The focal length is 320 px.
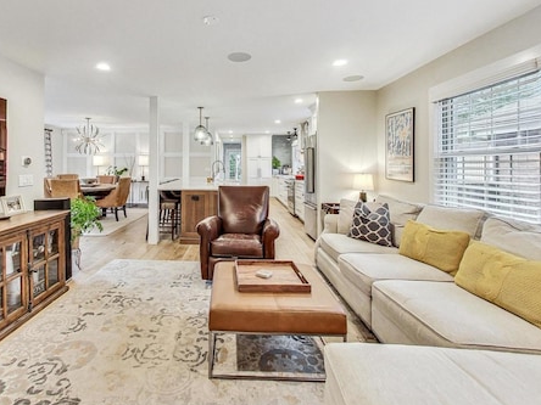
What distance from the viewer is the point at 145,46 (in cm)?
302

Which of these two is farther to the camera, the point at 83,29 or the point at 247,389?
the point at 83,29

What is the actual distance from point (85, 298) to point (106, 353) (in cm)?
107

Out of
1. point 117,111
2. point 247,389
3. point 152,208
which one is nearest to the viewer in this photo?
point 247,389

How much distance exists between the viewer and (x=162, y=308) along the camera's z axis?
2.80 meters

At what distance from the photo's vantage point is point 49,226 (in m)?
2.74

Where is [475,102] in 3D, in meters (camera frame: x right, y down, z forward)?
(1.96, -0.98, 3.50)

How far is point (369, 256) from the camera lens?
3015mm

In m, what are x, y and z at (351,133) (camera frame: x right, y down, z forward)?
(1.21, -1.09, 5.29)

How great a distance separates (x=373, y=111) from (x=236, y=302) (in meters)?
4.30

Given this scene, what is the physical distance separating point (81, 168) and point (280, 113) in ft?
22.4

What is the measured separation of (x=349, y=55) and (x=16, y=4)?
3.03 metres

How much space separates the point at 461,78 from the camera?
3499 mm

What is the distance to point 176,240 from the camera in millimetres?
5517

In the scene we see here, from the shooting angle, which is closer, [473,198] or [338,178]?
[473,198]

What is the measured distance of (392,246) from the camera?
138 inches

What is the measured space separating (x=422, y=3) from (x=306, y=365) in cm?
266

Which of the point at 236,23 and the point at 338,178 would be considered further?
the point at 338,178

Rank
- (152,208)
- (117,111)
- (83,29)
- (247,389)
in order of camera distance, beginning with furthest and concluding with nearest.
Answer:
(117,111) > (152,208) > (83,29) > (247,389)

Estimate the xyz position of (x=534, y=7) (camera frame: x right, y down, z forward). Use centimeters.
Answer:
(192, -145, 273)

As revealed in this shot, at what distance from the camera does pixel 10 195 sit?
3053mm

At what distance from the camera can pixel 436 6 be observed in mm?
2599

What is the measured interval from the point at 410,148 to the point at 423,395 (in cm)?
367
